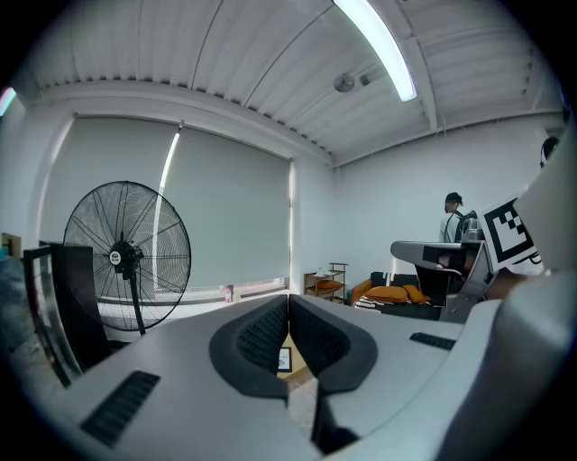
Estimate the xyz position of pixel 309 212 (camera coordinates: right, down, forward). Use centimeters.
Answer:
(36.8, -29.4, 245.1)

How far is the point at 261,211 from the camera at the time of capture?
209.6cm

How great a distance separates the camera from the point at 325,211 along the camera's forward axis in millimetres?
2757

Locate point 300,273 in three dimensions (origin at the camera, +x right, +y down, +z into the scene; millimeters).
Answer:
(188, 739, 2208)

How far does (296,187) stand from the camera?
243.6 centimetres

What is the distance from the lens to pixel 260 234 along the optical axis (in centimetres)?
205.4

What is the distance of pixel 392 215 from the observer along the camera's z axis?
2.212 m

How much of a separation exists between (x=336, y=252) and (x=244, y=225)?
201.8 centimetres

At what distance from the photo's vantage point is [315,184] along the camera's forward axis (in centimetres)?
261.7

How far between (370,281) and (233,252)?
2405 mm

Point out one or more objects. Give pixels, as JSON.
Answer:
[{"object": "blind-covered window", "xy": [226, 216]}]

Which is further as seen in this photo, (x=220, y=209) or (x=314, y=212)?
(x=314, y=212)

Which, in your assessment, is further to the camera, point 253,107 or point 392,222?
point 392,222

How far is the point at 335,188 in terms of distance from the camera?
3.097 metres

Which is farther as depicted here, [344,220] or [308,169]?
[344,220]

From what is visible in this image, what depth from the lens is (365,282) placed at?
7.018 feet

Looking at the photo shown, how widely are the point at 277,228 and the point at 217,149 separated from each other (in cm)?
154.4

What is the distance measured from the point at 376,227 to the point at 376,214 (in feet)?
0.827
